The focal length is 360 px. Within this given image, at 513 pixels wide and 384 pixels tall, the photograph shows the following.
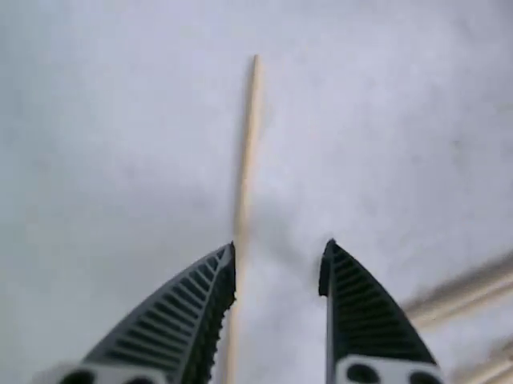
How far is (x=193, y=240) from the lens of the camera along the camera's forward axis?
156mm

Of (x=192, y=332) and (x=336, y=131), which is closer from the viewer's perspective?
(x=192, y=332)

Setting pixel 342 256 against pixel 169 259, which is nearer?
pixel 342 256

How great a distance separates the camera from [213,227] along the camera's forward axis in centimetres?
15.5

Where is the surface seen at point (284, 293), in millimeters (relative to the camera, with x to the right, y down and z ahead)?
(13, 45, 161)

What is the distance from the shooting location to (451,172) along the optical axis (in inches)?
5.54

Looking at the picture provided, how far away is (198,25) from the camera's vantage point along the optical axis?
0.134 metres

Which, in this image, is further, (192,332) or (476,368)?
(476,368)

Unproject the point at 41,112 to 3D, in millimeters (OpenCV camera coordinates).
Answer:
(-88, -32, 148)

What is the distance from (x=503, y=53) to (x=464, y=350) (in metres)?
0.125

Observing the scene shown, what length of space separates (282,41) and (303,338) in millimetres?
126

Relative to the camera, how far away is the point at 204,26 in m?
0.134

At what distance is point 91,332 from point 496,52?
201mm

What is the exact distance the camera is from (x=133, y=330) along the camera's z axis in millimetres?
90

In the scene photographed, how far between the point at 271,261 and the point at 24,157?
113mm

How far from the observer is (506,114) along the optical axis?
13.4cm

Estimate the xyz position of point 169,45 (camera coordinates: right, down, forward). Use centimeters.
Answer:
(-3.3, -5.6, 13.7)

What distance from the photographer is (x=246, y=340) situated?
0.169 metres

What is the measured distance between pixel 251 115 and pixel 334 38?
4.1 cm

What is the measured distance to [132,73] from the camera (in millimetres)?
141

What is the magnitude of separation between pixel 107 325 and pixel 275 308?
0.257ft
